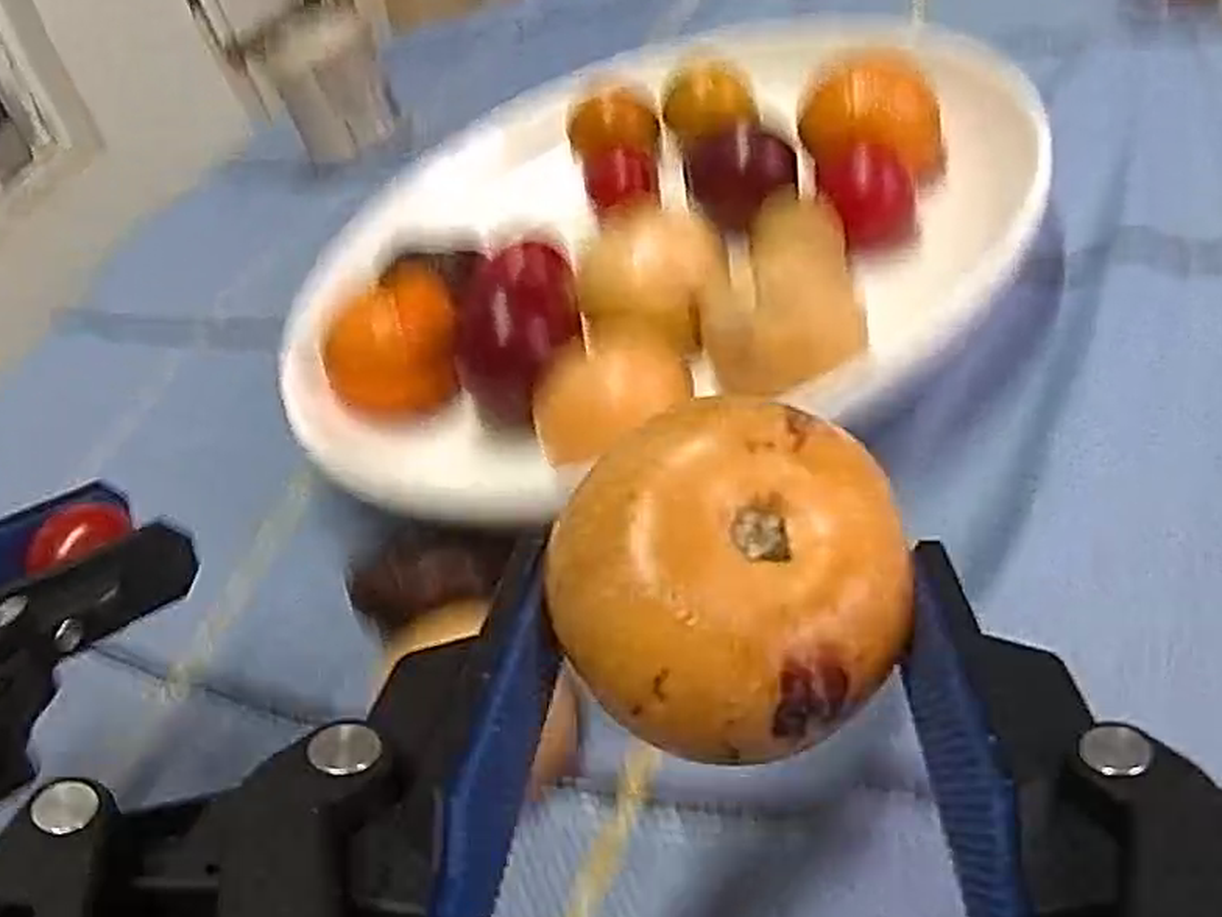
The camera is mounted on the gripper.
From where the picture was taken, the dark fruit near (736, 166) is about 30.6 centimetres away.
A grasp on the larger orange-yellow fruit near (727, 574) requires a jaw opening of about 4.5 centimetres.
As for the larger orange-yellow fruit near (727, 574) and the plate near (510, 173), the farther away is the plate.
